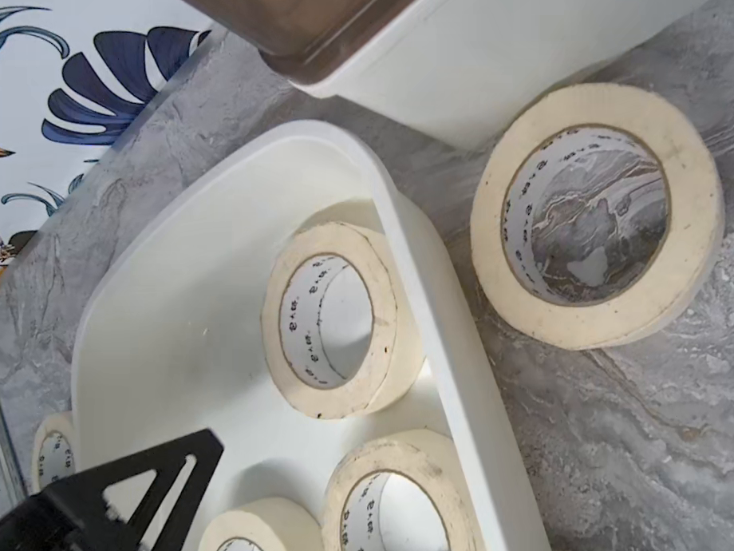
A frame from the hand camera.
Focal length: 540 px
A grasp on the roll at column 586, row 119 requires a jaw opening of about 11.6 cm.
